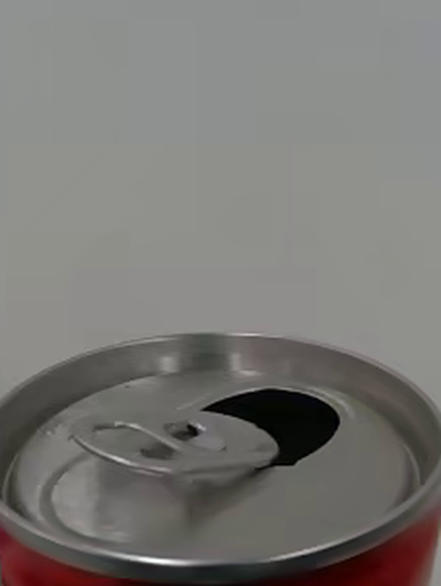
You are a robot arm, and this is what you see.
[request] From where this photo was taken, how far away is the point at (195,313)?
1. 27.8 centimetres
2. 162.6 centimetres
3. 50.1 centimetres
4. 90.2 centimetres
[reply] 1
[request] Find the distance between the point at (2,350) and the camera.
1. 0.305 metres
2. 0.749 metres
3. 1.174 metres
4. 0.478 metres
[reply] 1
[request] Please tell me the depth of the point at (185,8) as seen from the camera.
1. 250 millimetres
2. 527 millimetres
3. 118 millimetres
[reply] 1
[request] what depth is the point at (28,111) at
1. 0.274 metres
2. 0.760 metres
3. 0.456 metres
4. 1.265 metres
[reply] 1
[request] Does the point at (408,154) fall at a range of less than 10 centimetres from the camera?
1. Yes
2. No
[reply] 2
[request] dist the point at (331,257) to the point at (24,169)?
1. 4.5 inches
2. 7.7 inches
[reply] 1
